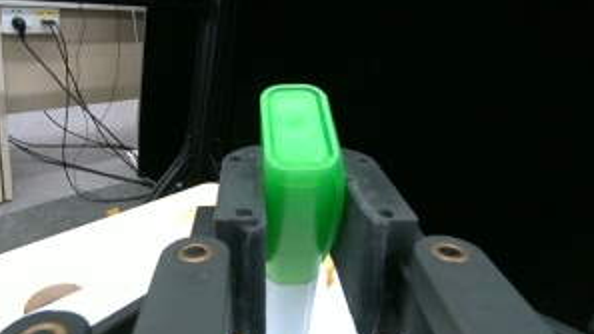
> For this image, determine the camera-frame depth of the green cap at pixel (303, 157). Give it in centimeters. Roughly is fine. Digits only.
9
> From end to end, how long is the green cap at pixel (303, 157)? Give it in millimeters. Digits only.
50
